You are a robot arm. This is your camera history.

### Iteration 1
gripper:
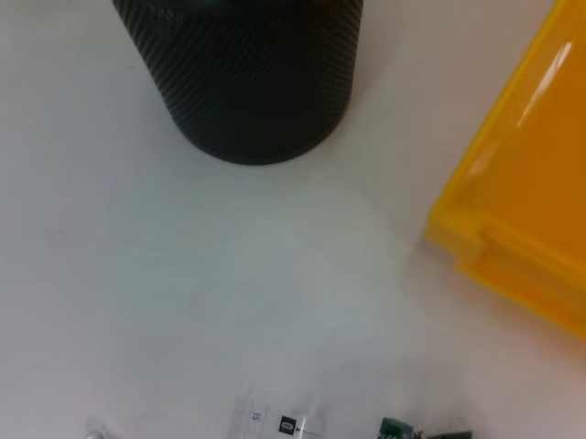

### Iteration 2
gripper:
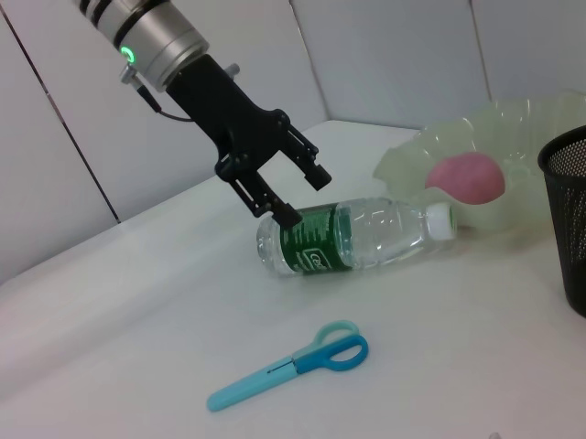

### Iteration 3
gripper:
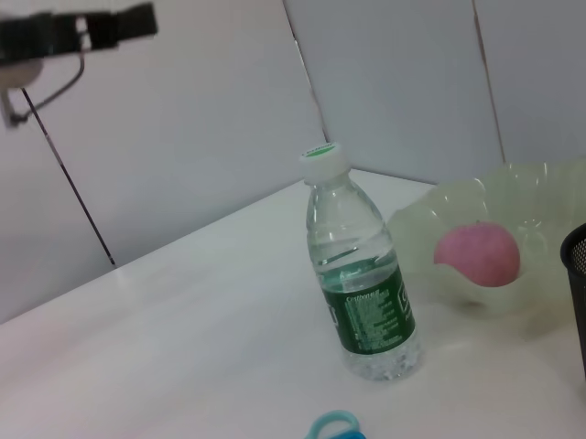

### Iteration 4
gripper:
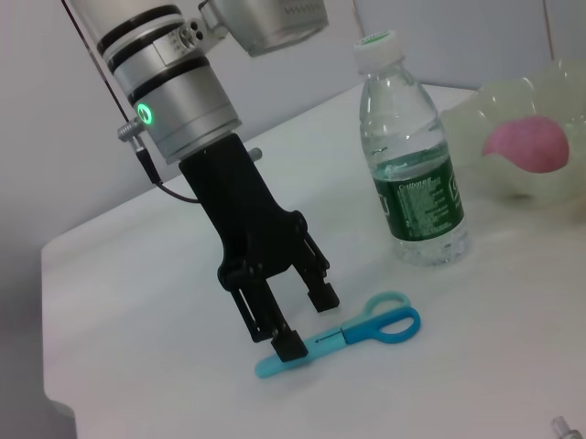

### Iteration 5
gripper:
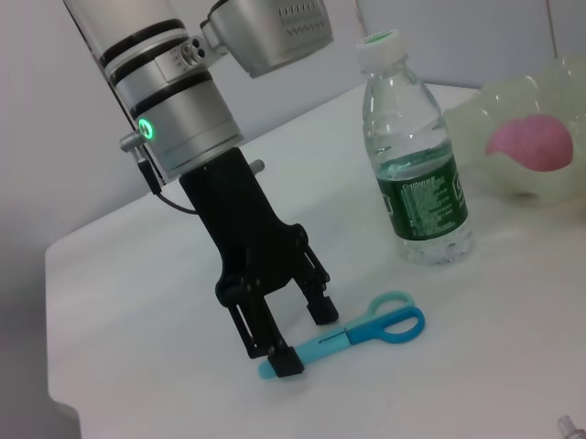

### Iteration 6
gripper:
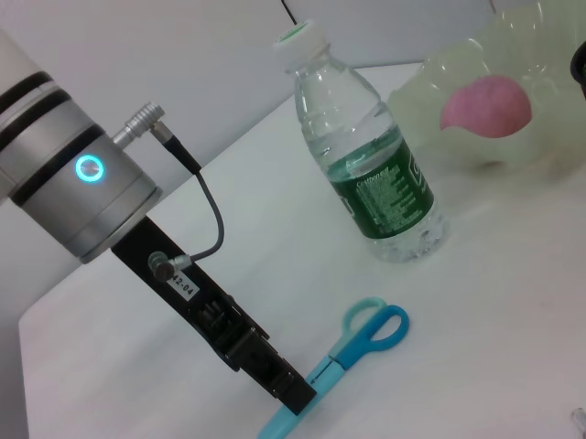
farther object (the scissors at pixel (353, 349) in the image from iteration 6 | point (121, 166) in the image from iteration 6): The scissors at pixel (353, 349) in the image from iteration 6
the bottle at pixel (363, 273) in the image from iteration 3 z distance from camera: 15.0 in
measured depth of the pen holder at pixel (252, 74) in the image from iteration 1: 6.3 in
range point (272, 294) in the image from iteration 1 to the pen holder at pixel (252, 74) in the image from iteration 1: 3.4 in
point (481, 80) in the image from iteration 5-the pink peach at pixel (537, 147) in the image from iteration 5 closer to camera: The pink peach at pixel (537, 147) in the image from iteration 5
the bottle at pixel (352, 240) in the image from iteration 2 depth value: 18.5 in
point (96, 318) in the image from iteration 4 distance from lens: 22.3 in
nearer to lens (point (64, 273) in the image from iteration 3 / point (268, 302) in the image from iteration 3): Point (268, 302) in the image from iteration 3
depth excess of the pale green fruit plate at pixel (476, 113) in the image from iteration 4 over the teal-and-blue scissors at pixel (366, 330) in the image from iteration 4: 7.0 in
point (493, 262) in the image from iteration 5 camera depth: 16.5 in
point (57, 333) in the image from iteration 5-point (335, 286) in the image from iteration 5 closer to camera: Point (335, 286) in the image from iteration 5
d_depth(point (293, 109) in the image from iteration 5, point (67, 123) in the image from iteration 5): 5.0 in
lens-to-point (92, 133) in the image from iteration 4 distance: 33.0 in
